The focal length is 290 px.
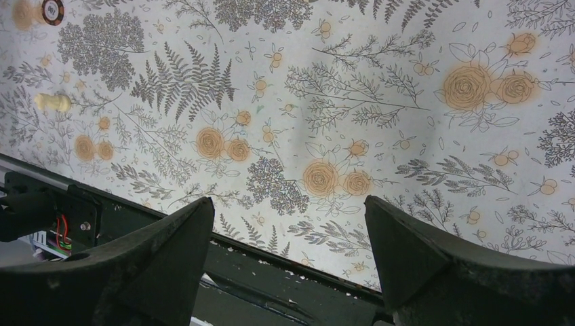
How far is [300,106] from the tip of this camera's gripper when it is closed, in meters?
0.201

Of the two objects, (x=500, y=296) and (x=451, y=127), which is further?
(x=451, y=127)

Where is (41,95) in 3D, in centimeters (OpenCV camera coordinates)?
(-33.8, -9.6, 39.3)

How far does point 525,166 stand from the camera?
27.5cm

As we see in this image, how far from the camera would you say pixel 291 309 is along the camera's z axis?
14.40 inches

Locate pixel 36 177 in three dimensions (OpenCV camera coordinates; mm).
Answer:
(-409, 18, 468)

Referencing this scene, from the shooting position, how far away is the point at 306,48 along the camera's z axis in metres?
0.320

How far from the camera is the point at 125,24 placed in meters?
0.384

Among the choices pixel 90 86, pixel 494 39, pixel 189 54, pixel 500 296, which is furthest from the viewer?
pixel 90 86

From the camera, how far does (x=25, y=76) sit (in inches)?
17.70

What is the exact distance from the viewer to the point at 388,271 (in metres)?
0.116

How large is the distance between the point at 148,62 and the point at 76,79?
131 mm

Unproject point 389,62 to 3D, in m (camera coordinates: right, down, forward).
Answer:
(0.101, -0.106, 0.297)

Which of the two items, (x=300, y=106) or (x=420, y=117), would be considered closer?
(x=420, y=117)

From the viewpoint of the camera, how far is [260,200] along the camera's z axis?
0.360 meters

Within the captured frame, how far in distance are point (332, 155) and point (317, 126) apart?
0.036 m

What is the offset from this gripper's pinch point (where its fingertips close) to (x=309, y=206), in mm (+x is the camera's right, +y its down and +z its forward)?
(23, 28, 193)

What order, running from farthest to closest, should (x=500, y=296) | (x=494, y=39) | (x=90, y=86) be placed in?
(x=90, y=86)
(x=494, y=39)
(x=500, y=296)

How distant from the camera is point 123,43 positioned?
38.8cm

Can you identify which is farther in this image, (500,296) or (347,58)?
(347,58)

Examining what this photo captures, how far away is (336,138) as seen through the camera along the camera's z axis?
32.3 cm

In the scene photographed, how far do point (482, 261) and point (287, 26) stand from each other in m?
0.314

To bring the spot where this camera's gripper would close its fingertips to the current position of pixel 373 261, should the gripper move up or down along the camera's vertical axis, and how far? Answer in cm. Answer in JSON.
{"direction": "down", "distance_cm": 8.8}

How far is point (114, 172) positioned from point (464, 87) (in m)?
0.454

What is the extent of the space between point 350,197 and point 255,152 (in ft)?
0.401

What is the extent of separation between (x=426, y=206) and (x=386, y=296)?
21.4 cm

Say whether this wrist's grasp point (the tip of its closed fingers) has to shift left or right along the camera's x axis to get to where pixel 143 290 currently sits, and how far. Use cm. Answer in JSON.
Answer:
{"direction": "left", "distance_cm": 4.0}
